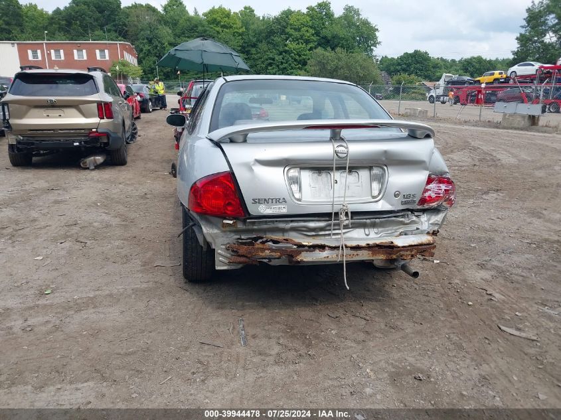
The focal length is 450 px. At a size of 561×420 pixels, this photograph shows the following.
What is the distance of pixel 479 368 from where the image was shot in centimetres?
265

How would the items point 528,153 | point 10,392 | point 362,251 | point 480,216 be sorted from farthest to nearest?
point 528,153
point 480,216
point 362,251
point 10,392

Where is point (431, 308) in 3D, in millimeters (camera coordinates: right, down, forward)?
(1129, 741, 3406)

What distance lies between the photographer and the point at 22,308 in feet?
11.0

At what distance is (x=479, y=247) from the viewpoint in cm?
470

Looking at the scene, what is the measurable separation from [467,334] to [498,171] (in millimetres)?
6622

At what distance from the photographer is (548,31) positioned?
199 feet

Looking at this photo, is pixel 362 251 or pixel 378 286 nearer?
pixel 362 251

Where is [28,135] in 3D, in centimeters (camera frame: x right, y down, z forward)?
(-431, -128, 777)

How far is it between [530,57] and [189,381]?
71426 millimetres

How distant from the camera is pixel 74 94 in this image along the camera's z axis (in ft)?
26.0

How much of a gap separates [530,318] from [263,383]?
2.02 metres

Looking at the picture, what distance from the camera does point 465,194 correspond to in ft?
22.9

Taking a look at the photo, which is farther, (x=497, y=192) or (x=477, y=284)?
(x=497, y=192)

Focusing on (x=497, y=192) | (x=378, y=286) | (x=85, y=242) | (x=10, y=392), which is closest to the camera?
(x=10, y=392)

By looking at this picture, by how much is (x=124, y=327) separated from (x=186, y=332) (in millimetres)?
443

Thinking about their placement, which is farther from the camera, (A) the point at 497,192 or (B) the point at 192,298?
(A) the point at 497,192

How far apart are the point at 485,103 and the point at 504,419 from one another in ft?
84.7

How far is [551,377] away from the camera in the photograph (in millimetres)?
2559

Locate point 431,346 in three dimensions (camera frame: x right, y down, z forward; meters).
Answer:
(0.96, 0.86, 2.89)

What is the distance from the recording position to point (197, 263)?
11.8ft

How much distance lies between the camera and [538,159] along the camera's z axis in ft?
32.2

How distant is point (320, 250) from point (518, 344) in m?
1.40
